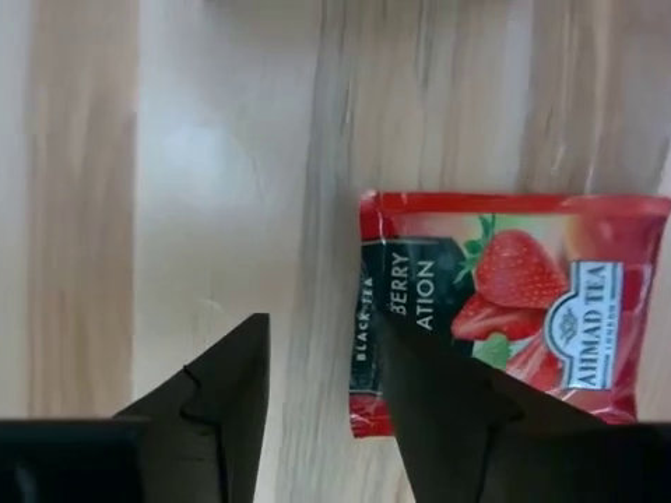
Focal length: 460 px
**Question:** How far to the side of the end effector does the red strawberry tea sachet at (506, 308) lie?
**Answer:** Right 4.4 cm

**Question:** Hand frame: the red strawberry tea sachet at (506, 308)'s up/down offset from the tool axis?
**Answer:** Up 0.5 cm

